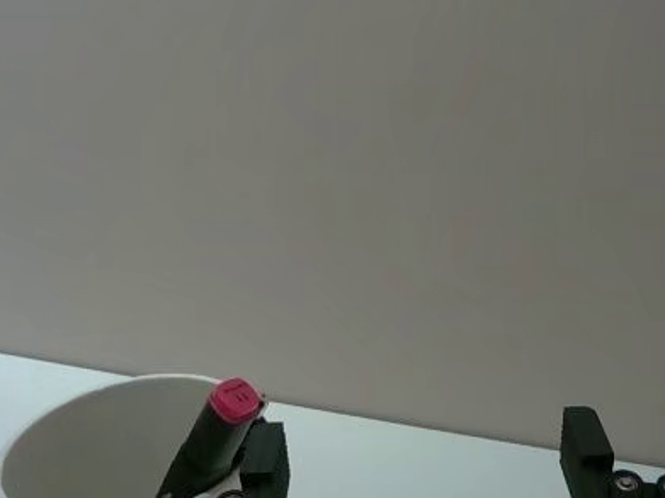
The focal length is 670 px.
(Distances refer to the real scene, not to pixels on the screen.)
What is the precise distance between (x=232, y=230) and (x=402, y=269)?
11.5 cm

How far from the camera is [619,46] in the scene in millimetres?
313

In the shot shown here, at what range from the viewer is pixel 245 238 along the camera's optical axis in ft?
1.446

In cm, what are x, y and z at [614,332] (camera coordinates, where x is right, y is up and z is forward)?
(16.3, -4.8, 37.1)

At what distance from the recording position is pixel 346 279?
0.424m

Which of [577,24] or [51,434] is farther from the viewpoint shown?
[577,24]

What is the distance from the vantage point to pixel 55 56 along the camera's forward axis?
0.439 meters

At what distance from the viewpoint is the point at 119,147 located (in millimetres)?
448

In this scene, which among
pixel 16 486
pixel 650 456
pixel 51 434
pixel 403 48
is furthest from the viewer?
pixel 650 456

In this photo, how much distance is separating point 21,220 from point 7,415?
0.447 ft

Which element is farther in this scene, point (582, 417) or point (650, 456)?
point (650, 456)

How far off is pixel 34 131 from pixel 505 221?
317 mm

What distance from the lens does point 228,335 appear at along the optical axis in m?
0.477

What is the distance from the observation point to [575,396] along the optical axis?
39.6cm

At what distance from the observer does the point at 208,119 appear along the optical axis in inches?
16.40

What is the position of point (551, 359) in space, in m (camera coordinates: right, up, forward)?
(0.133, -0.067, 0.393)

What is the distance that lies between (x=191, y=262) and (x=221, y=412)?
288mm

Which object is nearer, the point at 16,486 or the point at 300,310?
the point at 16,486

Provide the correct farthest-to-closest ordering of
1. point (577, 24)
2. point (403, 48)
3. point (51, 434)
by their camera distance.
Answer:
point (403, 48), point (577, 24), point (51, 434)

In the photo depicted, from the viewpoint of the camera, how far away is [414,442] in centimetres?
42.6

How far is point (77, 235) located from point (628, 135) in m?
0.370

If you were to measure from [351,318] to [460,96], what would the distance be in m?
0.161

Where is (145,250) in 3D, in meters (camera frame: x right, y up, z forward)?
(-0.126, -0.001, 0.474)
